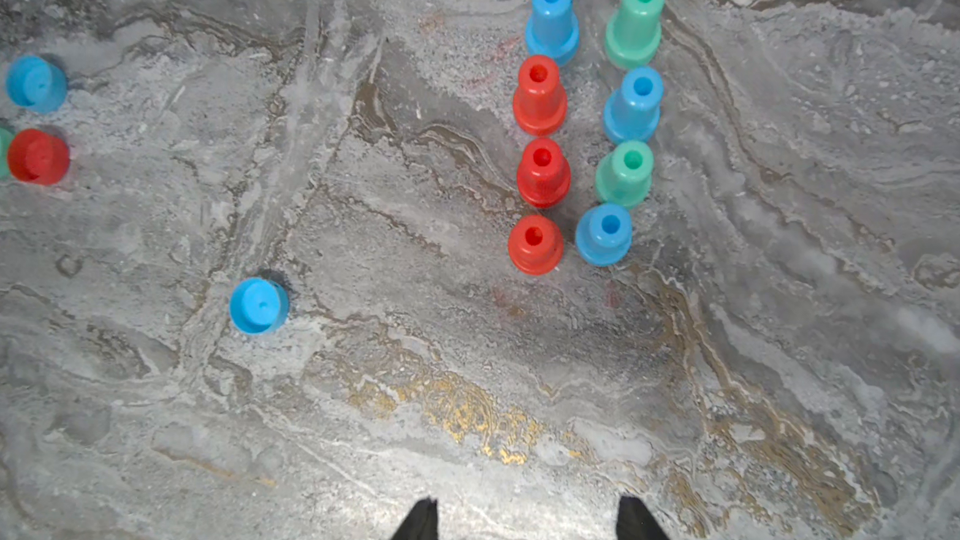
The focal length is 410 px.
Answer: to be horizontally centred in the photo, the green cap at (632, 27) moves left.
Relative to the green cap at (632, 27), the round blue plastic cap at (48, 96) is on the left in the image.
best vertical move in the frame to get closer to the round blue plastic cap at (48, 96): up
